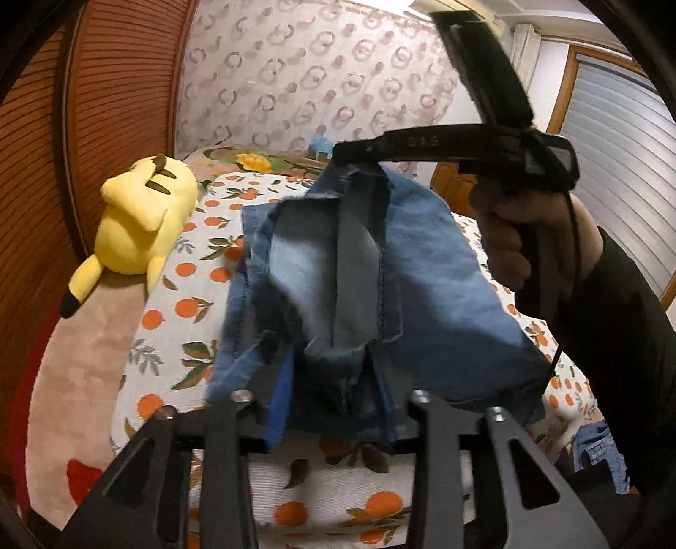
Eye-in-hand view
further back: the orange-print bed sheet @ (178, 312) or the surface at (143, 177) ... The surface at (143, 177).
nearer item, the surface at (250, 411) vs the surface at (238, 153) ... The surface at (250, 411).
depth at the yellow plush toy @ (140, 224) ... 402 mm.
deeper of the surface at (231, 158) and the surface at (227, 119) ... The surface at (227, 119).
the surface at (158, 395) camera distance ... 135 mm.
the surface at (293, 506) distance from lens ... 109 mm.
